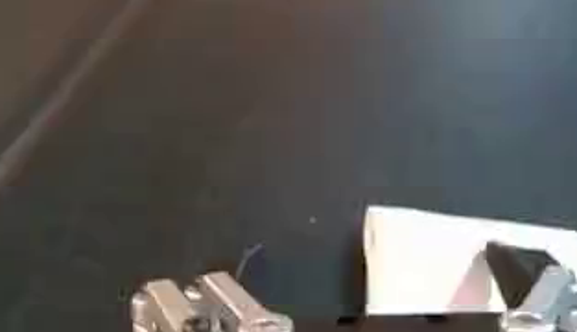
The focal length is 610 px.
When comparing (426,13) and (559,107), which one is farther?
(426,13)

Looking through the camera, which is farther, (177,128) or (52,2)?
(52,2)

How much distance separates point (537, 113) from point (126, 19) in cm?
24.0

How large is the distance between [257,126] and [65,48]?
0.382 feet

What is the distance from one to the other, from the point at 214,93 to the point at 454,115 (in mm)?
126

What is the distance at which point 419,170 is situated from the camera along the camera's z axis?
0.28 metres

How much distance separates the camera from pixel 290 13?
37.7 cm

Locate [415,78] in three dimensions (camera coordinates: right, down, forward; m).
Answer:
(0.073, -0.050, 0.338)

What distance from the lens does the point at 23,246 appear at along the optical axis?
237 millimetres

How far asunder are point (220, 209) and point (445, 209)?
0.320ft

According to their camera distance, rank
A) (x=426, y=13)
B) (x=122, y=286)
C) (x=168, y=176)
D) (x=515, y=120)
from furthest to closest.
(x=426, y=13)
(x=515, y=120)
(x=168, y=176)
(x=122, y=286)

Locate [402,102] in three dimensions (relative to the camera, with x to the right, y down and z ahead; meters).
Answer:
(0.062, -0.034, 0.321)

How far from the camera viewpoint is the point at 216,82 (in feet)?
1.05

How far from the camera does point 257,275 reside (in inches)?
9.23

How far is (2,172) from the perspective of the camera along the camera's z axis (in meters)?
0.26

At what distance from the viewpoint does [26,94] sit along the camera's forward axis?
11.82 inches

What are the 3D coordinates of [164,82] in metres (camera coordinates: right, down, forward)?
(-0.062, -0.043, 0.316)

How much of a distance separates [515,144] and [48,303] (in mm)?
221

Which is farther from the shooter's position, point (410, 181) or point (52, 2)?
point (52, 2)

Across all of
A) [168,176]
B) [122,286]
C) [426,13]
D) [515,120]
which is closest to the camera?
[122,286]

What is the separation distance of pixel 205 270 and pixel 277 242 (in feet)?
0.10

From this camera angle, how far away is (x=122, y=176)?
0.873 feet

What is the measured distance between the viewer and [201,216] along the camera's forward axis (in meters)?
0.25
